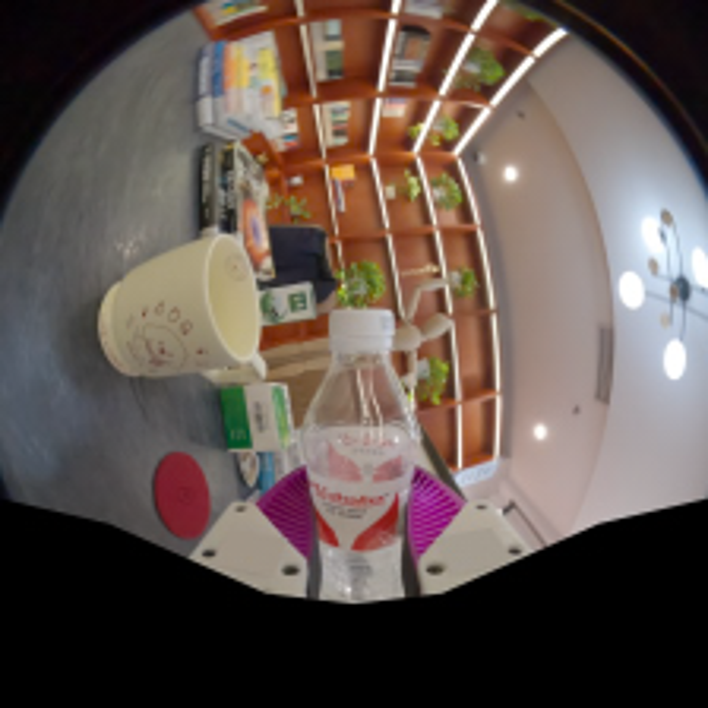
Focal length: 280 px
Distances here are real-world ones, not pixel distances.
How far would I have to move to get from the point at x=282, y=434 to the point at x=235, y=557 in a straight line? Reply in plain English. The vector from the point at x=282, y=434 to the point at x=235, y=557 has a length of 0.9 feet.
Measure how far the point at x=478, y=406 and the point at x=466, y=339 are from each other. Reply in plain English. Straight-line distance, the point at x=478, y=406 to the point at x=466, y=339: 2.3 feet.
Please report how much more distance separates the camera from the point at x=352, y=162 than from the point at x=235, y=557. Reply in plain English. The front-to-back separation from the point at x=235, y=557 back to the point at x=352, y=162 is 6.6 feet.
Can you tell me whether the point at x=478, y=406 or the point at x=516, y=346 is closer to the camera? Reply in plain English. When the point at x=478, y=406 and the point at x=516, y=346 are compared by distance to the camera, the closer is the point at x=516, y=346.
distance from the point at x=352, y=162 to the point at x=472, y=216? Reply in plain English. Measured point to point, the point at x=352, y=162 and the point at x=472, y=216 are 4.0 feet apart.
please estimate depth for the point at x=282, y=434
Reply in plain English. The z-distance from the camera to the point at x=282, y=434 is 1.1 feet.
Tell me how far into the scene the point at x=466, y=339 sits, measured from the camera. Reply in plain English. Relative to the camera, the point at x=466, y=339 sits at a depth of 8.2 feet.
